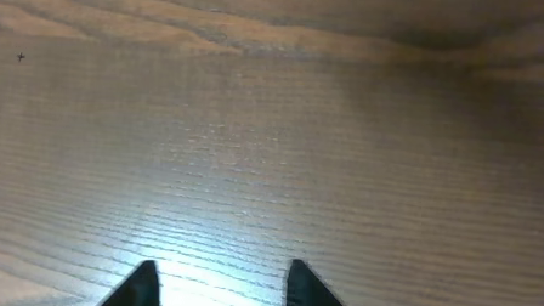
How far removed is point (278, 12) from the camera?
0.831ft

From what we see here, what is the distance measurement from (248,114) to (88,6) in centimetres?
13.8

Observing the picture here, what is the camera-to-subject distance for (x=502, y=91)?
24.6 cm

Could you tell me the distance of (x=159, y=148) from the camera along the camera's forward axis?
257 millimetres

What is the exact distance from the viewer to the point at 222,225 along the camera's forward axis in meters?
0.25

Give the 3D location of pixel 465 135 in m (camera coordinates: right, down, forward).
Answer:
(0.113, -0.011, 0.247)

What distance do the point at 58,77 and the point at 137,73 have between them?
60 mm

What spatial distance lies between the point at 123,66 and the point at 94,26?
0.120ft

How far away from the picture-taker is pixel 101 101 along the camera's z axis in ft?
0.85

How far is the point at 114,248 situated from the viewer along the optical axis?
258 millimetres

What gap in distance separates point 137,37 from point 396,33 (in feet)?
0.55

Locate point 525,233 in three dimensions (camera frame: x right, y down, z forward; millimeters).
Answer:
(144, 46, 245)

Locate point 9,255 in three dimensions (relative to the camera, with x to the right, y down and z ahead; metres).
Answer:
(-0.189, 0.074, 0.263)

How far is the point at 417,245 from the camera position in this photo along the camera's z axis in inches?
9.76

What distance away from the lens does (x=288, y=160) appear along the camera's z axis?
25.3 cm

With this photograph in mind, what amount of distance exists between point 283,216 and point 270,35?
0.379ft

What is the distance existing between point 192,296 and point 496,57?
237 millimetres

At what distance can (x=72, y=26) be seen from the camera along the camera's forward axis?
261 millimetres
